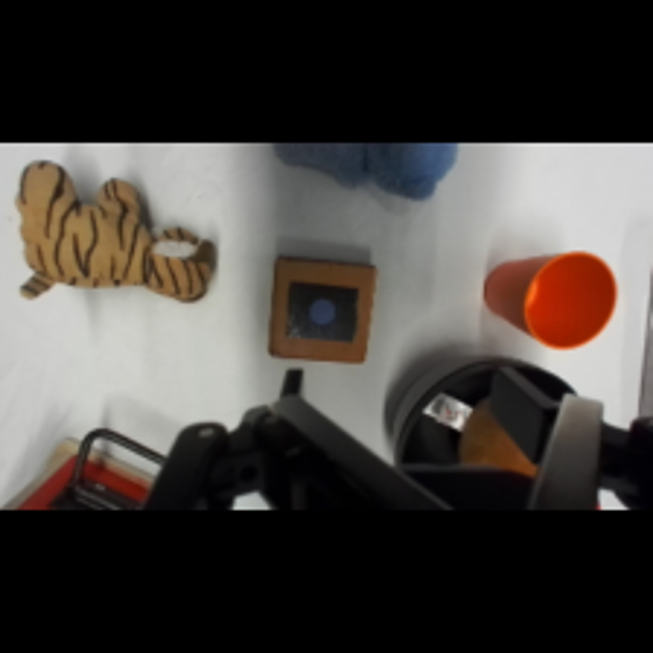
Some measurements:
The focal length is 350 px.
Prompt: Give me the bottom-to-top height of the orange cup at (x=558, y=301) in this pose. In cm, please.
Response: 8.2

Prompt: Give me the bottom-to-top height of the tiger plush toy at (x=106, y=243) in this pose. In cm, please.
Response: 7.2

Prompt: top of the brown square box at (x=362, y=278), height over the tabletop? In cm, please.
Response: 3.9

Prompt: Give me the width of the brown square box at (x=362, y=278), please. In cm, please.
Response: 8.2

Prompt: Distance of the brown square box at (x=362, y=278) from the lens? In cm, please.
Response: 30.8

